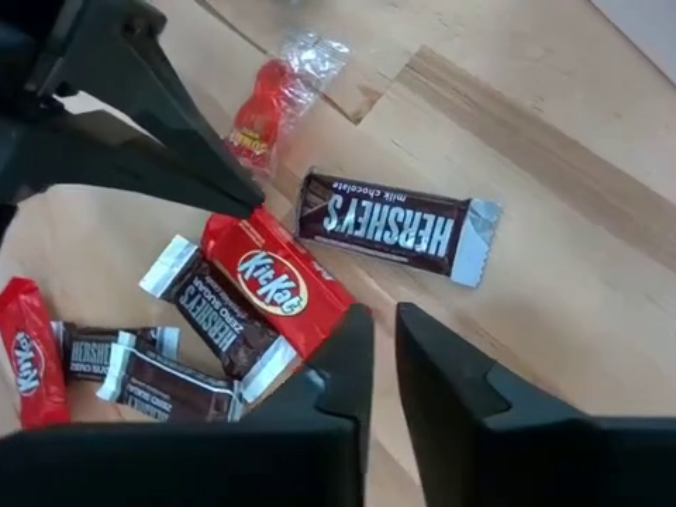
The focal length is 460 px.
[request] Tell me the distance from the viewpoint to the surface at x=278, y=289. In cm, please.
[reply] Approximately 19.0 cm
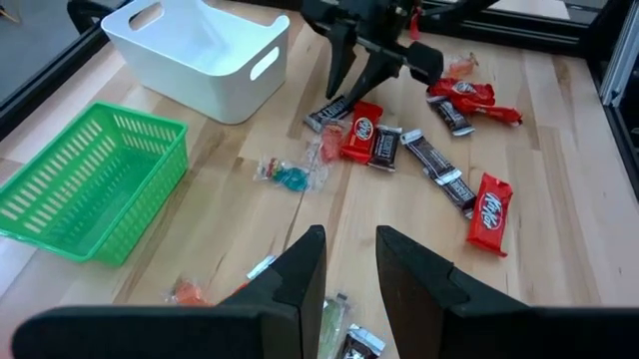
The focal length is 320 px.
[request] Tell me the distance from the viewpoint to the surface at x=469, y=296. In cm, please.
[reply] Approximately 6.1 cm
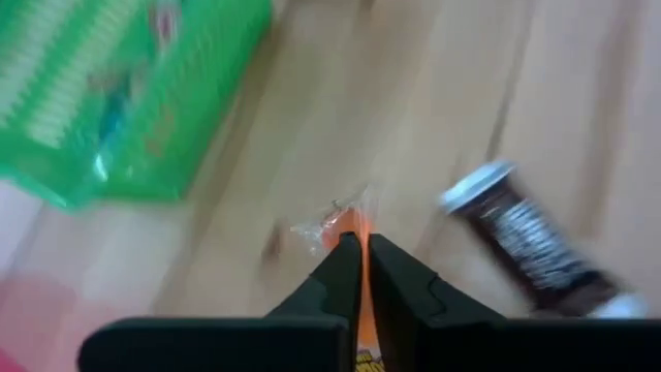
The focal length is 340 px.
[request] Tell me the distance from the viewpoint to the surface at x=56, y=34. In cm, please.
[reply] Approximately 17.6 cm
